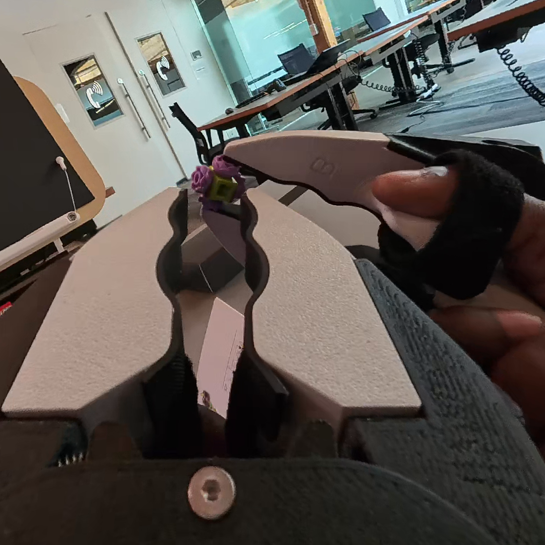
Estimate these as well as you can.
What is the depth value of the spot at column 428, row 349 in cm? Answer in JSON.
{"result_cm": 8.0}
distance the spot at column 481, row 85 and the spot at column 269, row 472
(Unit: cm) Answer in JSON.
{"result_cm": 428.2}
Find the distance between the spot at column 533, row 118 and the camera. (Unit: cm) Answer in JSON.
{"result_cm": 250.1}
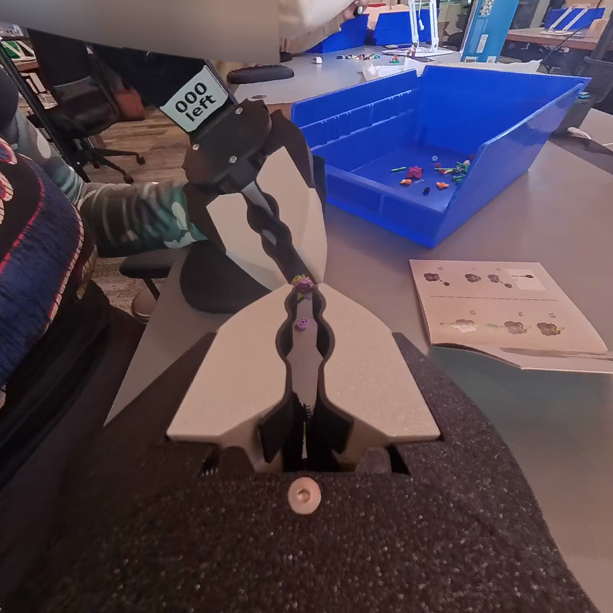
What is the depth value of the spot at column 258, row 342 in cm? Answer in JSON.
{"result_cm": 9.1}
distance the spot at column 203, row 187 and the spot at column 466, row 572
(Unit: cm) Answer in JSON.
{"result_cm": 21.7}
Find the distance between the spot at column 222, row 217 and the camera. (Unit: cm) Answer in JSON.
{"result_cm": 18.0}
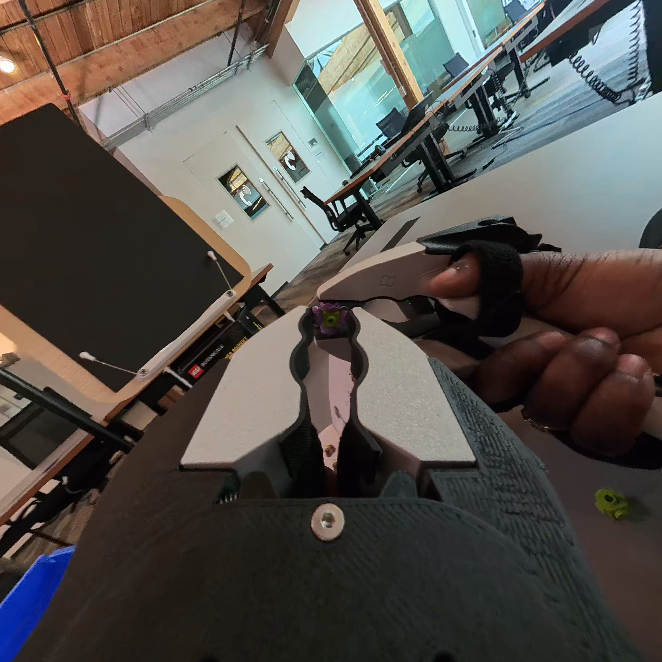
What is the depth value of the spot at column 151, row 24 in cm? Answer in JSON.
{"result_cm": 331.0}
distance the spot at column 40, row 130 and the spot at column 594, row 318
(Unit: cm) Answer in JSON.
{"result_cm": 77.7}
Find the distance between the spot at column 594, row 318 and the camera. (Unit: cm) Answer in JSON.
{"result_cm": 11.6}
